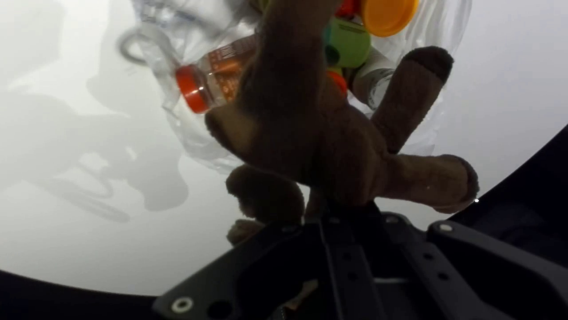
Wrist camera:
Where along the depth axis is the surface at (9, 216), counting from the camera, in millimeters? Reply in plain English.
Answer:
The camera is 382 mm from the surface at (9, 216).
I want to know how far the surface at (411, 37) is from the camera. In millimeters, please. Reply in plain English.
Answer:
That's 336 mm.
Need depth of the surface at (460, 298) from the camera. In millimeters, please. Reply in plain English.
Answer:
It's roughly 78 mm from the lens.
